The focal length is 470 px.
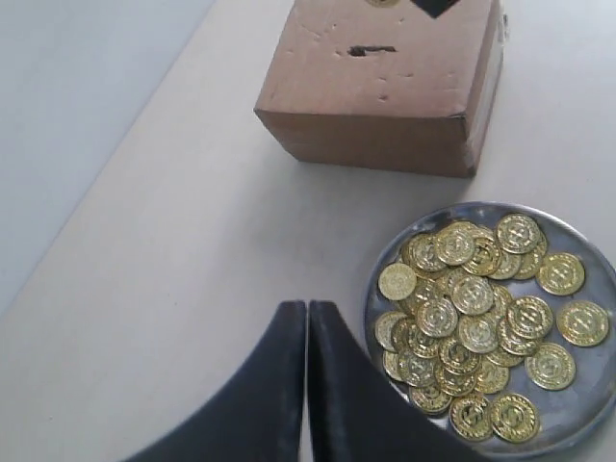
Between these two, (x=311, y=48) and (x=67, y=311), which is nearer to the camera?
(x=311, y=48)

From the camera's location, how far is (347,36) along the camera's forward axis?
1.398 ft

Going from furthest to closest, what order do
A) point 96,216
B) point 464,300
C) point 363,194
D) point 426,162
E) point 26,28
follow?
point 96,216
point 26,28
point 363,194
point 426,162
point 464,300

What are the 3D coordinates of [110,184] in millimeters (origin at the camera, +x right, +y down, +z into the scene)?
(-266, -34, 647)

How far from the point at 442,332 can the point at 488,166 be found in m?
0.157

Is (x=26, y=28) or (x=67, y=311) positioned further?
(x=67, y=311)

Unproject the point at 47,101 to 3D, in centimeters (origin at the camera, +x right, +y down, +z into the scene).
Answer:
(-31.0, -12.9, 57.4)

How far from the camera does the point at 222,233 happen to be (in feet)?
1.752

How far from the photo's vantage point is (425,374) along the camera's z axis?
1.262ft

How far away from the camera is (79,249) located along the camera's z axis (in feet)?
2.042

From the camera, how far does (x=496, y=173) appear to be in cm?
43.0

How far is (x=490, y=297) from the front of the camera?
0.389m

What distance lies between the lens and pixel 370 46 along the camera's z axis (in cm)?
41.0

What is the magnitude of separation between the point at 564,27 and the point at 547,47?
0.025 metres

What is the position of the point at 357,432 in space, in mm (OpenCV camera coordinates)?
(7, 30, 65)

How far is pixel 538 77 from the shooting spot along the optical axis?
1.466ft

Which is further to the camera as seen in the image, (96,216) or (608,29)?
(96,216)

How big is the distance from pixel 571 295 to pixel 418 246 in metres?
0.122

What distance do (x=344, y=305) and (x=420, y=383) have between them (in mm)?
96

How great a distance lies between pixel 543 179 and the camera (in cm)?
41.1

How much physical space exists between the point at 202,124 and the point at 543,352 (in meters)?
0.458

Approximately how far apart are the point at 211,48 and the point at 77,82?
0.180 m

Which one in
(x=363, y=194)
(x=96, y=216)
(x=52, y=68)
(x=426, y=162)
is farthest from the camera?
(x=96, y=216)
